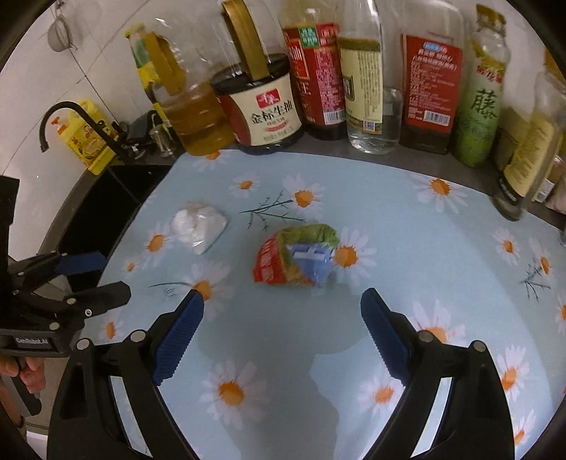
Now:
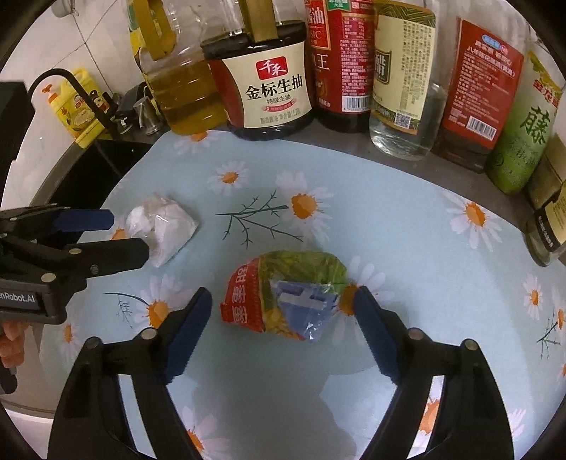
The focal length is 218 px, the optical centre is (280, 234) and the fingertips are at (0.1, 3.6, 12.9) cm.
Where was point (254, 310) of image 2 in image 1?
[277, 268]
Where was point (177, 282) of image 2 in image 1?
[216, 263]
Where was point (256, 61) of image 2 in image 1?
[255, 95]
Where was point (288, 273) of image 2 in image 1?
[297, 239]
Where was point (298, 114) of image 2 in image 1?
[292, 131]
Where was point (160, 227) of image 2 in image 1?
[202, 223]
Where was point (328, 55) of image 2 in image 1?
[308, 83]
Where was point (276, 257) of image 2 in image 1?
[288, 231]
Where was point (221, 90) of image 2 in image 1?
[229, 117]
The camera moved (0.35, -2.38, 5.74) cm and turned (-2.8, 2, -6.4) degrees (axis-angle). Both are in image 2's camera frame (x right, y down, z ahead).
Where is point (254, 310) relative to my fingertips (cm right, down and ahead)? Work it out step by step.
Match in image 1: (277, 268)
Lens distortion: small
Corrected for the turn = (277, 268) rotated by (2.8, -2, 6.4) degrees = (266, 256)
Disparity in y = 256 - 310 = -54 px
Pixels from centre = 256 - 234 = 22 px
Depth = (focal length * move down - pixels from centre * move ahead) / disparity = (218 * (-2.38) - 22 * 5.74) / (-54) = (-518.84 - 126.28) / (-54) = -645.12 / (-54) = 11.9 cm
Right of the camera ≈ -1.5 cm
Down from the camera ≈ 4.3 cm
From the fingertips = (right, down, depth) - fingertips = (-1.5, 4.3, 11.9) - (0.1, 3.6, 12.9) = (-1.6, 0.7, -1.0) cm
Between the fingers? yes
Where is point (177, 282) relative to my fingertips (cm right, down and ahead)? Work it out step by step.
Match in image 1: (216, 263)
Lens distortion: too large to triangulate
Depth ≈ 14.5 cm
Right of the camera ≈ -7.6 cm
Down from the camera ≈ 3.5 cm
From the fingertips = (right, down, depth) - fingertips = (-7.6, 3.5, 14.5) - (0.1, 3.6, 12.9) = (-7.7, -0.1, 1.6) cm
Between the fingers? no
